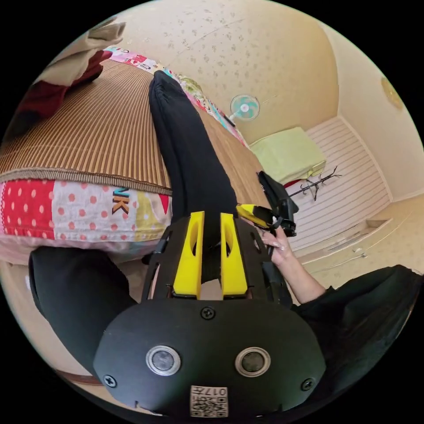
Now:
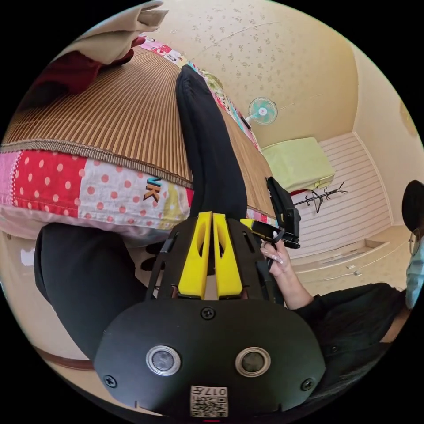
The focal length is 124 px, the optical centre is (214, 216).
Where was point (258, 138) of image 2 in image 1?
[244, 134]
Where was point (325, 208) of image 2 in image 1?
[322, 194]
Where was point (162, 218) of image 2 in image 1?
[136, 230]
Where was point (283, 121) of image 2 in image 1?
[266, 114]
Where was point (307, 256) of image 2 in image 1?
[311, 245]
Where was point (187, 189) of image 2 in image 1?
[160, 195]
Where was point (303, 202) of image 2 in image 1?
[299, 192]
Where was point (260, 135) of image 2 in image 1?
[246, 132]
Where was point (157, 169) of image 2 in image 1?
[122, 180]
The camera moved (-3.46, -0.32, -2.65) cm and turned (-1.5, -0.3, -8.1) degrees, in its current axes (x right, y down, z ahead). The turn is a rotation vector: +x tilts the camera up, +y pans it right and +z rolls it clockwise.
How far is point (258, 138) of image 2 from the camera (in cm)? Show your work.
In image 1: (244, 134)
Lens distortion: too large to triangulate
Depth by eye ≈ 186.1 cm
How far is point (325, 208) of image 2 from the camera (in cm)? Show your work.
In image 1: (322, 194)
Lens distortion: too large to triangulate
Depth by eye ≈ 183.6 cm
